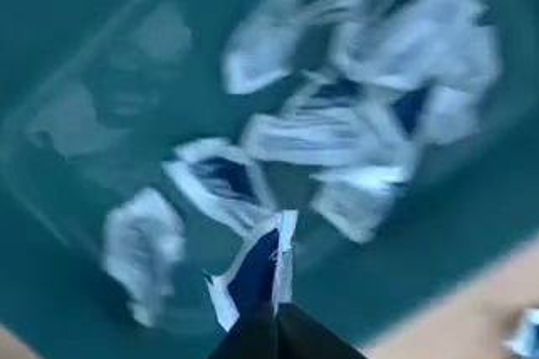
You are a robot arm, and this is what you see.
**Compared to 2 inches, is the small white packet located at (x=217, y=176) wider? Yes or no?**
no

**Checking: how far is the small white packet located at (x=217, y=176) from the teal bin located at (x=26, y=119)?**
2.7 inches

**I'm curious how long the small white packet located at (x=217, y=176) is.**
1.5 inches

